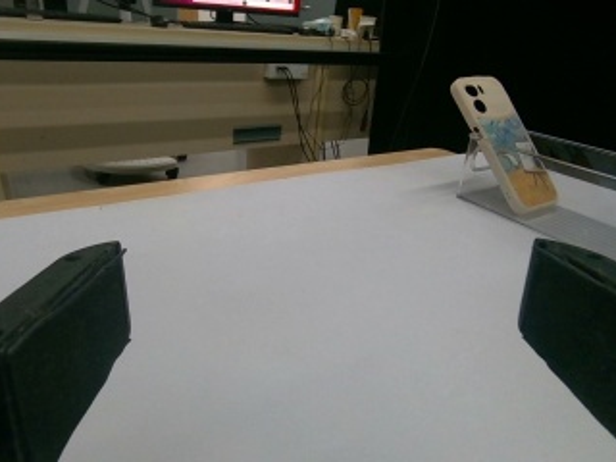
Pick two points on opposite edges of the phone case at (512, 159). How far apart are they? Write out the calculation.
Physical size ≈ 16.6 cm
Opposite edges: (470, 77), (538, 208)
Apparent size = √((538 - 470)² + (208 - 77)²) = 148 px
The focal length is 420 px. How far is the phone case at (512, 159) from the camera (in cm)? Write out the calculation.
Depth = focal length · physical size / apparent size = 420 · 16.6 / 148 = 47.1 cm
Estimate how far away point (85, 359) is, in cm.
7.3
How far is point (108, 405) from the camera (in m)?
0.20
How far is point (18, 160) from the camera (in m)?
1.28
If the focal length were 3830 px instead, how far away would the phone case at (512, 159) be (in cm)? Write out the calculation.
Depth = focal length · physical size / apparent size = 3830 · 16.6 / 148 = 429.6 cm
